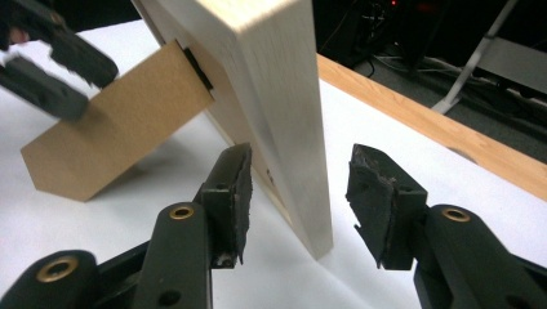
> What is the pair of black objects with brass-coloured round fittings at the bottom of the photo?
They are the fingers of a gripper.
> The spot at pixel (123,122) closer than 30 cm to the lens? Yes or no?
yes
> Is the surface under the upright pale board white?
Yes, it is white.
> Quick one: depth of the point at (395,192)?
approximately 7.1 cm
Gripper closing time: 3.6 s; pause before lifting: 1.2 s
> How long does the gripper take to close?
The gripper takes 3.6 s to close.
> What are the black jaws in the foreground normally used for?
Gripping and holding objects.
